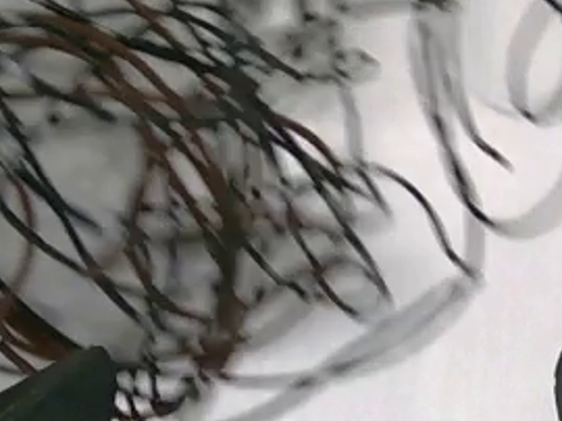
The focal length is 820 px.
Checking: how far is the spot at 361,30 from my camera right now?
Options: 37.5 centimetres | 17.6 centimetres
17.6 centimetres
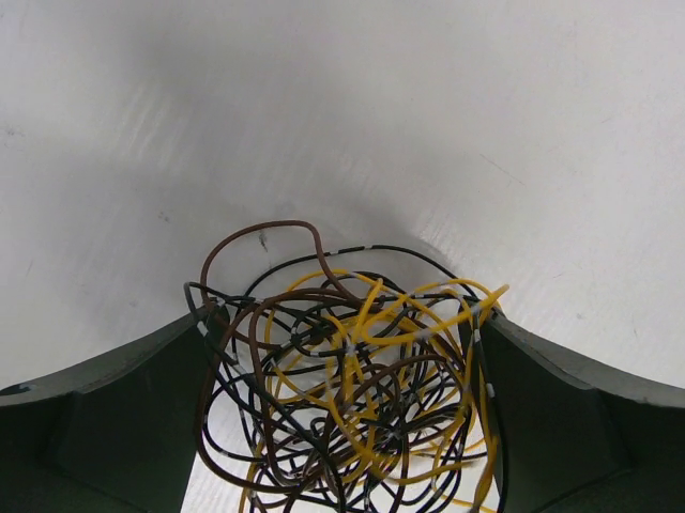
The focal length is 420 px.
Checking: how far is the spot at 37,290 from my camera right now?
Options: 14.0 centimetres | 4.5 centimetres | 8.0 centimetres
14.0 centimetres
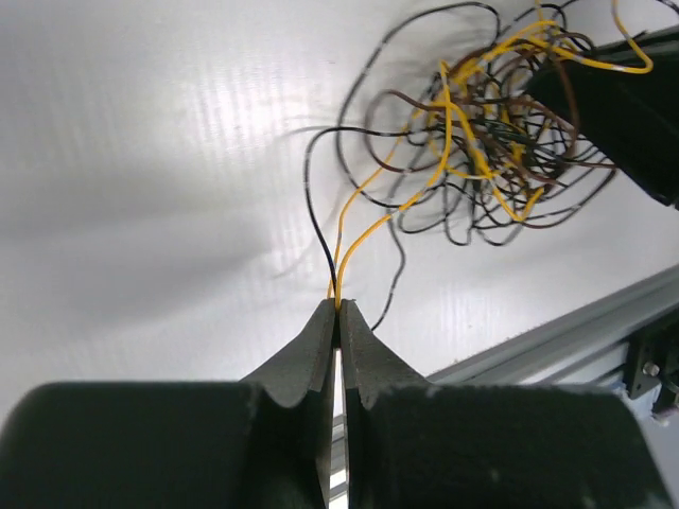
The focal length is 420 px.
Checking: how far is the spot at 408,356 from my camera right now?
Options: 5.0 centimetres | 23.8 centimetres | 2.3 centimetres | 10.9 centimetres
23.8 centimetres
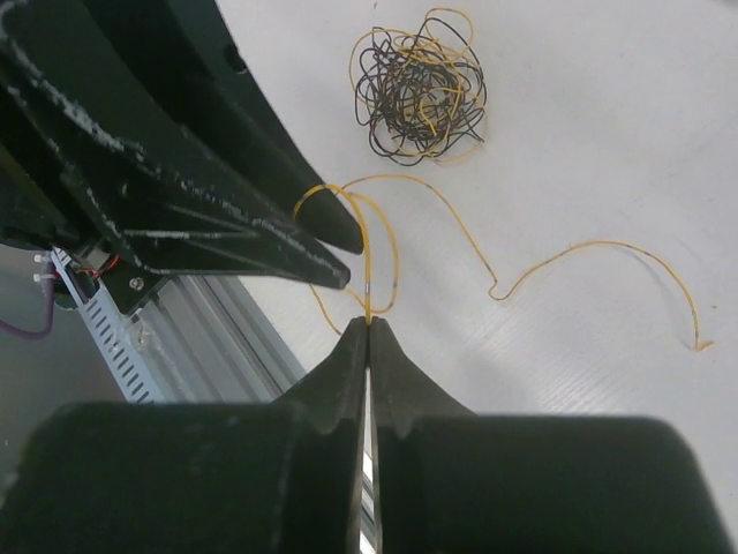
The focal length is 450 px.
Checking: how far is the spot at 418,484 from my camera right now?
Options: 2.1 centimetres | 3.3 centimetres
3.3 centimetres
